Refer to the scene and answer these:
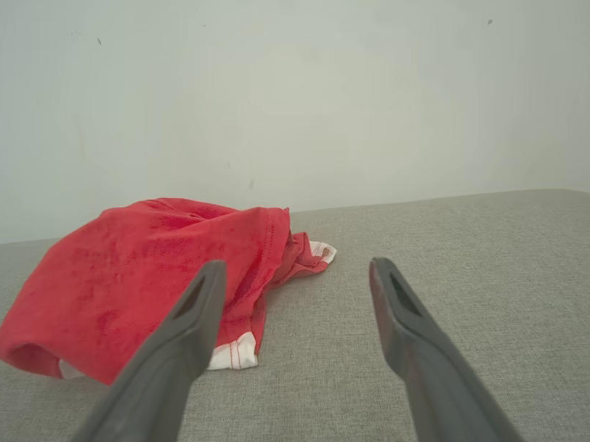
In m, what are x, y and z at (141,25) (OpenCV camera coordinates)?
(-0.228, -0.292, 0.570)

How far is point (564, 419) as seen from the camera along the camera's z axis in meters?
0.169

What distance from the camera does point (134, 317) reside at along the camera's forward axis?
0.209 meters

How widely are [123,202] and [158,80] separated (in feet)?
0.749

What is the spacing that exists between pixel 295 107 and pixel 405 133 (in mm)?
187

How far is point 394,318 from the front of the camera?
0.083 m

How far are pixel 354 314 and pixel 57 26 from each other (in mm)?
632

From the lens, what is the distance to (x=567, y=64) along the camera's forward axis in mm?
539

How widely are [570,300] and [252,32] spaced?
1.754 feet

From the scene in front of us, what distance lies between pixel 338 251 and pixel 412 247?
0.072 meters

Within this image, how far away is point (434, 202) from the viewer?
47.1 cm

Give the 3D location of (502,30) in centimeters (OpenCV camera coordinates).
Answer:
(30.6, -28.1, 53.2)

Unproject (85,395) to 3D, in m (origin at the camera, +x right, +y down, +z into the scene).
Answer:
(-0.138, 0.114, 0.226)

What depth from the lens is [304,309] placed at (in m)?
0.273

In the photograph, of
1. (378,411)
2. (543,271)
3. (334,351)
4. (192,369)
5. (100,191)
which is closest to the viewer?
(192,369)

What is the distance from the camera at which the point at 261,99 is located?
23.55 inches

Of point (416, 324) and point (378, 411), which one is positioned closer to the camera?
point (416, 324)

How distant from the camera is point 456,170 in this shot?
615 millimetres

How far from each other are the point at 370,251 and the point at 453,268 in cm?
7.7

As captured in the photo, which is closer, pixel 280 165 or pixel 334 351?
pixel 334 351

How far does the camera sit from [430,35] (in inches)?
21.44

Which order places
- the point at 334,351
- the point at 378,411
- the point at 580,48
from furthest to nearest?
1. the point at 580,48
2. the point at 334,351
3. the point at 378,411

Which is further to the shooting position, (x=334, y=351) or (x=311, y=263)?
(x=311, y=263)
